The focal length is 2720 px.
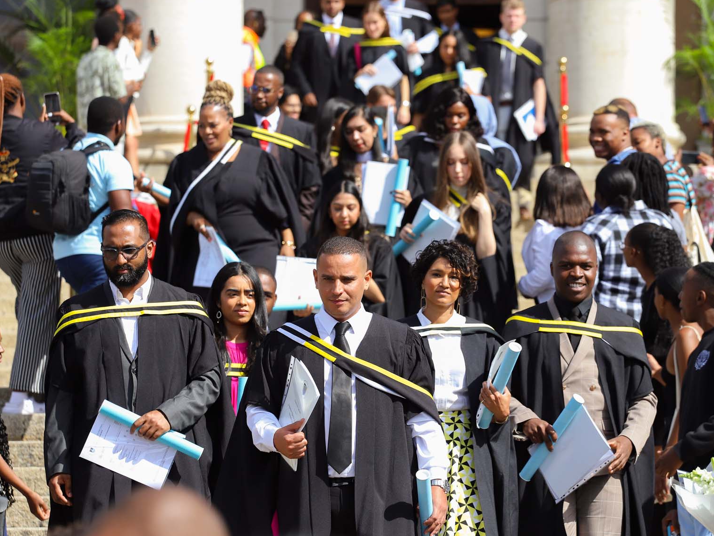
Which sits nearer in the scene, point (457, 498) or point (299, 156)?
point (457, 498)

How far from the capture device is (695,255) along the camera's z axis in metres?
18.1

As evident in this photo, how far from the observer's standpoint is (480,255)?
56.4 ft

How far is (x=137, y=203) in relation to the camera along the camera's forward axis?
19.0 metres

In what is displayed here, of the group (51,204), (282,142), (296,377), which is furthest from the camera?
(282,142)

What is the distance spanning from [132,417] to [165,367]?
0.52 meters

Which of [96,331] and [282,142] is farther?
[282,142]

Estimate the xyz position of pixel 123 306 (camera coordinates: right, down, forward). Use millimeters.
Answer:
(-1080, 180, 12573)

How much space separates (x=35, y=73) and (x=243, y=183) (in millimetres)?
16232

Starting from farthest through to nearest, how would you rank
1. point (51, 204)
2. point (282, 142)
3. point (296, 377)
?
point (282, 142) > point (51, 204) > point (296, 377)

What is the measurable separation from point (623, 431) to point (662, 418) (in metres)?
2.45

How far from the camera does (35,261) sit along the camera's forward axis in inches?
691

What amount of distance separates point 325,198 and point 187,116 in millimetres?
8731

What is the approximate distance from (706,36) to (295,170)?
12.5 meters

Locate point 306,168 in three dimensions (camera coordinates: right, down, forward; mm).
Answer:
(-357, -695, 19081)

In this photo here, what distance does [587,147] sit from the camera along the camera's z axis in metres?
26.0

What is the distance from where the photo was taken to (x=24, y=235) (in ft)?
56.8

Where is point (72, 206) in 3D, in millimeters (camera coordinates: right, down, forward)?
(-1716, -372, 16421)

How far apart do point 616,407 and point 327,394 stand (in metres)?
1.94

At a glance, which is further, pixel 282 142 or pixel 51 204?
pixel 282 142

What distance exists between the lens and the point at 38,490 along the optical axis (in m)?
16.4

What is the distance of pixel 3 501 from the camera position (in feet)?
42.3

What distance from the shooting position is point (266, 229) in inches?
699
